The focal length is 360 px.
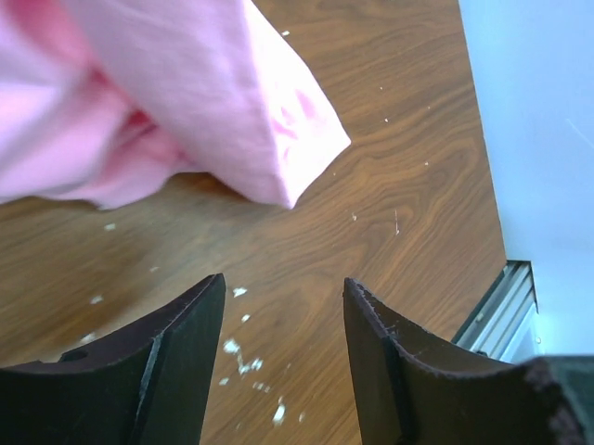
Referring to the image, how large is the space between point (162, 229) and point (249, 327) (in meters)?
0.089

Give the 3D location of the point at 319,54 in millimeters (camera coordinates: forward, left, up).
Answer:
(284, -13, 135)

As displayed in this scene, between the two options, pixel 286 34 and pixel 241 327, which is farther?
pixel 286 34

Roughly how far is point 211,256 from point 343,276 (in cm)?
12.3

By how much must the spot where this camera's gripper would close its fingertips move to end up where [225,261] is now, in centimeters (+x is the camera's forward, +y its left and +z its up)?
(8.5, 4.2, 0.1)

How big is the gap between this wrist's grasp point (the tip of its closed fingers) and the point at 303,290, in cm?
13.0

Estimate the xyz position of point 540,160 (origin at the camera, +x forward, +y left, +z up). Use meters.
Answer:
(0.500, -0.332, 0.091)

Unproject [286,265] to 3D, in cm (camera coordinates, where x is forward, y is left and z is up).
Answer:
(26.5, 1.2, -2.9)

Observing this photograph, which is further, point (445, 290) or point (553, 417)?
point (445, 290)

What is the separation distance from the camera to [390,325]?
0.305 ft

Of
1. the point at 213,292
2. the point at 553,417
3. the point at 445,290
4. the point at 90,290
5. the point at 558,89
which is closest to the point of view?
the point at 553,417

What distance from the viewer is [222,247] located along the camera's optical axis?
9.12 inches

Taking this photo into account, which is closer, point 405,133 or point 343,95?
point 343,95

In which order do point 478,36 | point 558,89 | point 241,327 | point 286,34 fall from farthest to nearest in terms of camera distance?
point 478,36
point 558,89
point 286,34
point 241,327

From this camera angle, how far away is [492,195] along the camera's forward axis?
498 mm

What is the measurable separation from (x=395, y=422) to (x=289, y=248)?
0.657 feet

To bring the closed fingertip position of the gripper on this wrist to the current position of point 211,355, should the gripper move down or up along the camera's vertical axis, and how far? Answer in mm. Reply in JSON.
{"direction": "down", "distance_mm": 21}

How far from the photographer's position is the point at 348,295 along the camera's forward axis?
0.131 meters

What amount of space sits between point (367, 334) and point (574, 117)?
510mm

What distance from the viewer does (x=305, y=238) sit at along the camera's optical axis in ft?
0.908

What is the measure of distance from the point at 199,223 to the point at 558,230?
1.752ft

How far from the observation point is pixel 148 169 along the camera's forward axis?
7.44 inches

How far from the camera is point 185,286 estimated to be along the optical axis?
21.6 centimetres

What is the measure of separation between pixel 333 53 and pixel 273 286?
7.63 inches

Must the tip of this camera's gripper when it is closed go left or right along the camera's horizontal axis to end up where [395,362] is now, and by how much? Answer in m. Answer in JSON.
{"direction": "right", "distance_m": 0.027}

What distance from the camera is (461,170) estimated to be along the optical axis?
0.437 meters

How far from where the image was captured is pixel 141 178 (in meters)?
0.189
